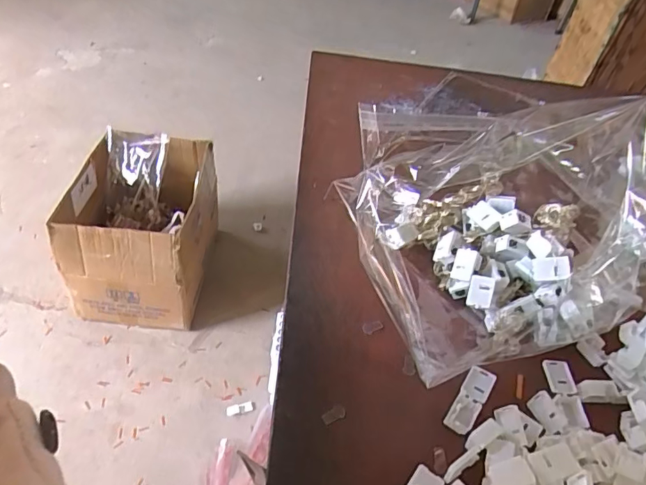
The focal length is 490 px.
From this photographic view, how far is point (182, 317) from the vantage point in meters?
1.165

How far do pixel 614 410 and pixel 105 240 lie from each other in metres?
0.933

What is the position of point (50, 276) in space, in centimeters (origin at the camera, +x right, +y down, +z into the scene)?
(-70.5, 8.7, 126.7)

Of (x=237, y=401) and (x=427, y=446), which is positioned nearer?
(x=427, y=446)

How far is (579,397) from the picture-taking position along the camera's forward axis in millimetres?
384

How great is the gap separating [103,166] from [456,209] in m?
1.015

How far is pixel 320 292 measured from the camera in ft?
1.411

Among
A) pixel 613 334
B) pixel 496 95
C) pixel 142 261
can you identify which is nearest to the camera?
pixel 613 334

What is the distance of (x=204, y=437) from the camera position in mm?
1055

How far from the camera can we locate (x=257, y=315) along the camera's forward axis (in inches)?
50.06

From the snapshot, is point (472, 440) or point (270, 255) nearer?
point (472, 440)

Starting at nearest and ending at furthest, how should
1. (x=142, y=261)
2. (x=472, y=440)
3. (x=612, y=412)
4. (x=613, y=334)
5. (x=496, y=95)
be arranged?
1. (x=472, y=440)
2. (x=612, y=412)
3. (x=613, y=334)
4. (x=496, y=95)
5. (x=142, y=261)

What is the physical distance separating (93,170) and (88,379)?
1.602ft

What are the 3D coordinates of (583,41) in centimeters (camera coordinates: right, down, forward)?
(70.5, -54.5, 134.2)

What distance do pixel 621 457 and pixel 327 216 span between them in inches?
12.45

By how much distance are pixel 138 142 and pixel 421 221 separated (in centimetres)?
97.1

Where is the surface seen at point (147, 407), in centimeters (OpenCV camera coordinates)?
(-38.7, 36.3, 108.2)

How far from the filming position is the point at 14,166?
5.102 ft

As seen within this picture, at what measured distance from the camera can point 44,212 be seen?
1414 mm

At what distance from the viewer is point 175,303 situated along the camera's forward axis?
1124 mm

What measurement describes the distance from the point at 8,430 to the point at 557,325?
0.382 metres

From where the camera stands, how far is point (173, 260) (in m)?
1.044

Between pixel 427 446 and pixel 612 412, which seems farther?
pixel 612 412
